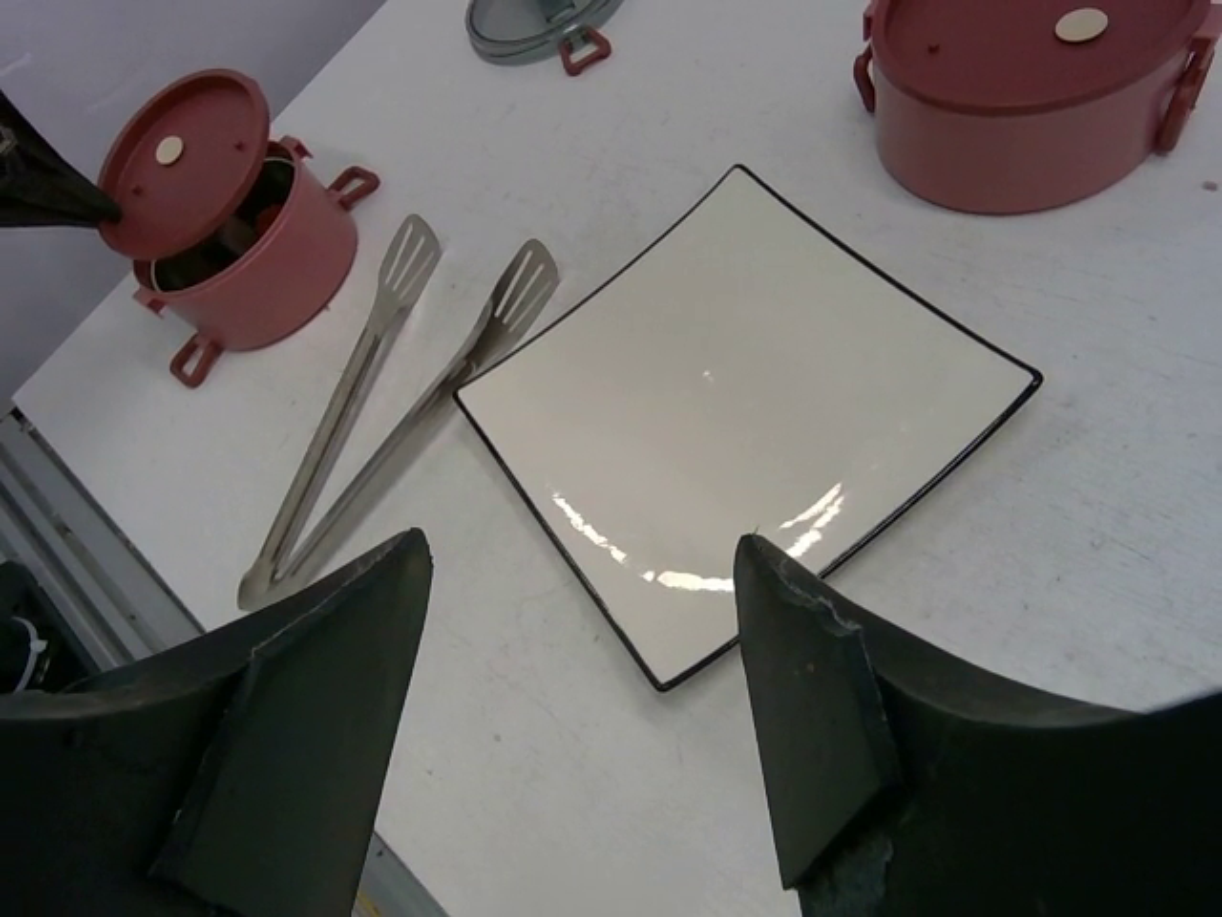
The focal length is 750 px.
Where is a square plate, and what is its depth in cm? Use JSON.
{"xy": [753, 383], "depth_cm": 37.7}
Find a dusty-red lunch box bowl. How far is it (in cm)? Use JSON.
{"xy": [1012, 106], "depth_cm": 33.4}
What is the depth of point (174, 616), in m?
0.468
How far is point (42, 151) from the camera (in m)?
0.463
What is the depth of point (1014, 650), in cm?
29.7
